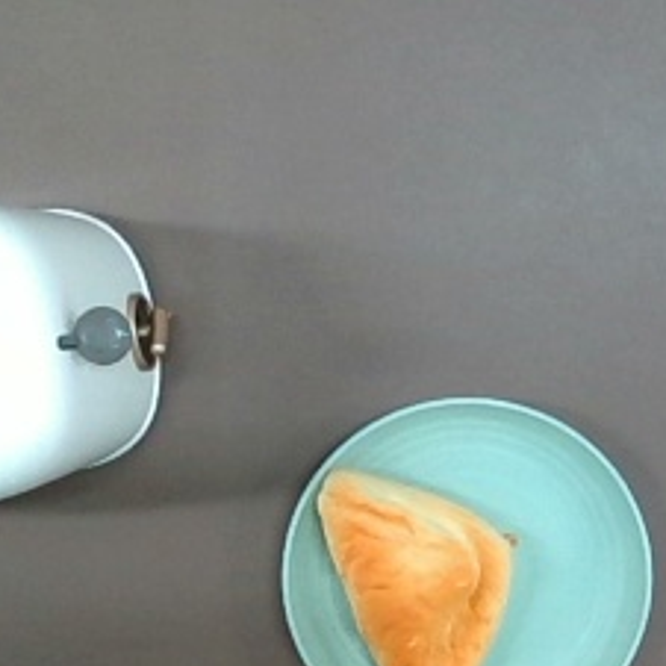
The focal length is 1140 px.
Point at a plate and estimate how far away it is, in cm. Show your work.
Position in the image: (499, 455)
Endpoints: (284, 577), (649, 577)
Size in pixels = 649 - 284 = 365 px
True size ≈ 19.8 cm
Distance = focal length × true size / size in pixels = 1140 × 19.8 / 365 = 61.8 cm
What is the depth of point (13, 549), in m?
0.632
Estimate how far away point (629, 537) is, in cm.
61.7
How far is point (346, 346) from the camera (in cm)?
61.3
